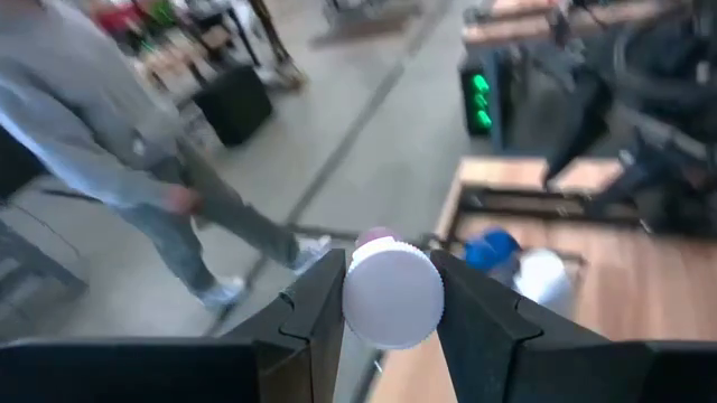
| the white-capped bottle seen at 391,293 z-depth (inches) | 3.5 |
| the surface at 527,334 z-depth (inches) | 2.4 |
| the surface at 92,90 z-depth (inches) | 41.0 |
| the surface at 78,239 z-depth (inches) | 116.4 |
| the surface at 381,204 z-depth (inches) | 86.0 |
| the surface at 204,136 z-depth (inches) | 143.3 |
